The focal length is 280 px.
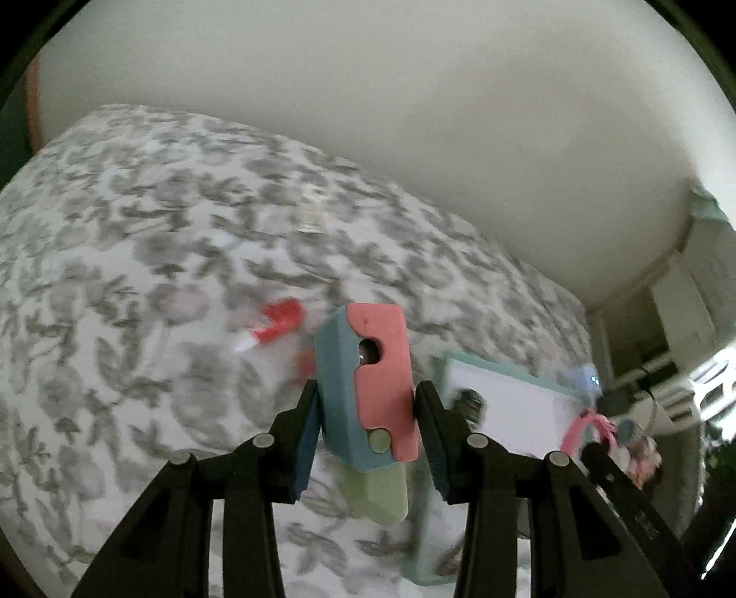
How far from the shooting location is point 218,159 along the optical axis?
1.066ft

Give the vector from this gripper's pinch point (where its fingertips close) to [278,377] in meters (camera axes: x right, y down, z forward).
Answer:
(-0.075, 0.018, 0.101)

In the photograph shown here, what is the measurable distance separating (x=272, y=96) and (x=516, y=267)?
0.528 meters

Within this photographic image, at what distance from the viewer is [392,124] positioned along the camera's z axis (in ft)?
1.243

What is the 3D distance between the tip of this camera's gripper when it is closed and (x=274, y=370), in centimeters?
13.0

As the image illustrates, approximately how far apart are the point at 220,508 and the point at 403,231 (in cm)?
37.5

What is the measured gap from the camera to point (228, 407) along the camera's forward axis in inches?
8.03

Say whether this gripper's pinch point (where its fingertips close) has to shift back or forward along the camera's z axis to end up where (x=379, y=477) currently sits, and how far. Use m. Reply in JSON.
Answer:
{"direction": "back", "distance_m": 0.018}

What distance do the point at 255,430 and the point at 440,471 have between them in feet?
0.576

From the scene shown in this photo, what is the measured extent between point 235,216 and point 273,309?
14.0cm

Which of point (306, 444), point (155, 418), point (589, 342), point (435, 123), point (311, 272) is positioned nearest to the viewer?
point (306, 444)

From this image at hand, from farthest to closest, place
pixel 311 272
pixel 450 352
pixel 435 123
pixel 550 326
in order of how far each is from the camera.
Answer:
pixel 550 326 > pixel 435 123 > pixel 311 272 > pixel 450 352

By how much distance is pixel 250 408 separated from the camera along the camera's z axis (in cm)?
21.1

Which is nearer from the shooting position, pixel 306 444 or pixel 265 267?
pixel 306 444

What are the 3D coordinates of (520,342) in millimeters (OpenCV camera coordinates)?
(218, 38, 358)

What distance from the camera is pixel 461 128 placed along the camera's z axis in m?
0.357

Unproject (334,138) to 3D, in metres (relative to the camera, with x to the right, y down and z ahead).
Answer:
(-0.056, -0.304, 0.414)

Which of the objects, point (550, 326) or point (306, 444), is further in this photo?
point (550, 326)

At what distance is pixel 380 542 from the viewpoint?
18.9 centimetres

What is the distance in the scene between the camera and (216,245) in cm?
26.5

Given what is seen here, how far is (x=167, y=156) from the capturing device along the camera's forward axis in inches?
11.69

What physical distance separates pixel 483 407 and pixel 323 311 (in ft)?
0.630

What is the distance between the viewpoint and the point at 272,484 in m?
0.066

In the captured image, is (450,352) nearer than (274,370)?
No

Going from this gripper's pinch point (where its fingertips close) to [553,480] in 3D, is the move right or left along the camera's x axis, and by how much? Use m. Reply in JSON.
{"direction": "right", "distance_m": 0.053}

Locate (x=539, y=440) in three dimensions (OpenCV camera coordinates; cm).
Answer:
(22.6, 16.2, 29.3)

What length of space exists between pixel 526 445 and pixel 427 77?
0.528 m
